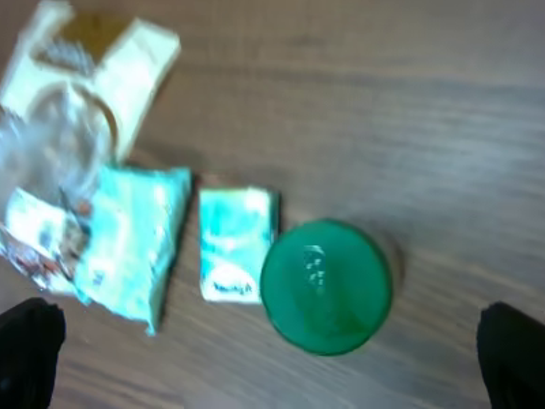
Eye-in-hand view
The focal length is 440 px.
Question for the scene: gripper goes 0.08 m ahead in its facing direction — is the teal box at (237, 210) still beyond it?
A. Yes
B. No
A.
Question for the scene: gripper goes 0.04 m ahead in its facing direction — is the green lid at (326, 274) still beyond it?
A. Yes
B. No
A.
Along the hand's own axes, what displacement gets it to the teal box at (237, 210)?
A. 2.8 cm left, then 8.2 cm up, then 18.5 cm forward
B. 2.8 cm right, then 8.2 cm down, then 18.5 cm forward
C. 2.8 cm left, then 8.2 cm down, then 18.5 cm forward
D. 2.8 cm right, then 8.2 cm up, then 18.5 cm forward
C.
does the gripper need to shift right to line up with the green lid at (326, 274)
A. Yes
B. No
A.
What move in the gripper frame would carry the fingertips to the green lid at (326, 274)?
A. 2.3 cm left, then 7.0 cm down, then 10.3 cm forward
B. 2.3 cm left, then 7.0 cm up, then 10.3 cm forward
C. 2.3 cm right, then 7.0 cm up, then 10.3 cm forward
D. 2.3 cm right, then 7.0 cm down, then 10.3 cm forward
D.
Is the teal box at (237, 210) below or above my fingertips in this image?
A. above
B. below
A.
